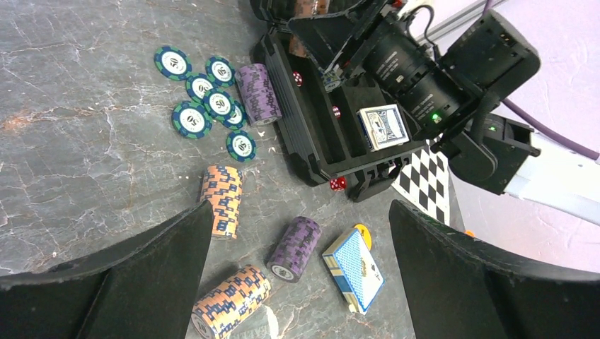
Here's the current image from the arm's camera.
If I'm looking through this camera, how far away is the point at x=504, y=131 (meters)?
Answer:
0.300 m.
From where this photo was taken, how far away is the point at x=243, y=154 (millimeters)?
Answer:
362 mm.
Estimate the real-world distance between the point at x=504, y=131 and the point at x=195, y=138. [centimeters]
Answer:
31.7 cm.
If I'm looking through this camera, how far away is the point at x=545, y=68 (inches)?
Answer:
27.1 in.
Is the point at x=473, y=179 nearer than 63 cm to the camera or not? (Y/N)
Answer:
Y.
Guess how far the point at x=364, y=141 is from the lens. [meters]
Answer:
0.446 m.
